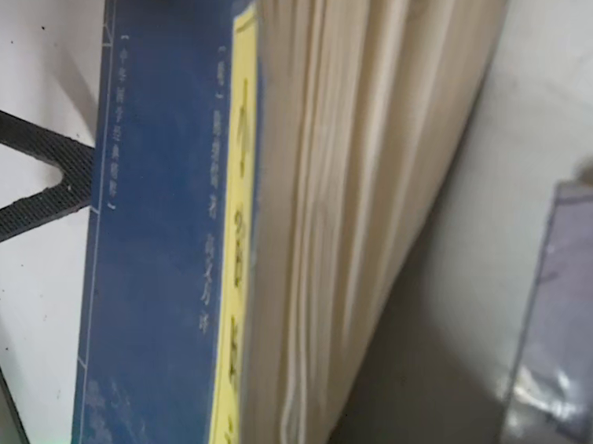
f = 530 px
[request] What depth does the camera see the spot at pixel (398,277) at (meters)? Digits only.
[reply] 0.10
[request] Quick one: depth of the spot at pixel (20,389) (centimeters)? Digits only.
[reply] 25
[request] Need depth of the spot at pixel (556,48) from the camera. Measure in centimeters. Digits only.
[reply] 7
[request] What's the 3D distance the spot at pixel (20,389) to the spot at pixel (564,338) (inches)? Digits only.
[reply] 10
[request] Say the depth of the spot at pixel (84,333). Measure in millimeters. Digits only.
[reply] 178
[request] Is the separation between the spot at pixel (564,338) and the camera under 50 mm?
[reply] no
